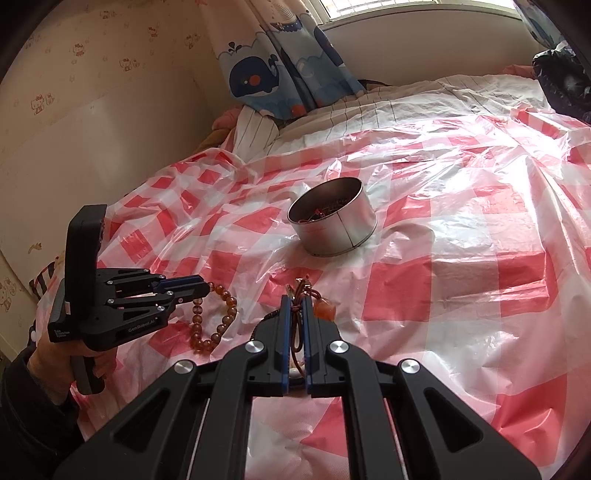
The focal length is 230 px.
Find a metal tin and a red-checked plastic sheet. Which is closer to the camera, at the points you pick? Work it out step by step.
Metal tin: at (339, 232), depth: about 23.3 cm
Red-checked plastic sheet: at (471, 279), depth: about 13.3 cm
Comparison: 13.3 < 23.3
Closer: red-checked plastic sheet
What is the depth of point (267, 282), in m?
0.244
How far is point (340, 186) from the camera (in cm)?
29.1
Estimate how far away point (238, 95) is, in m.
0.827
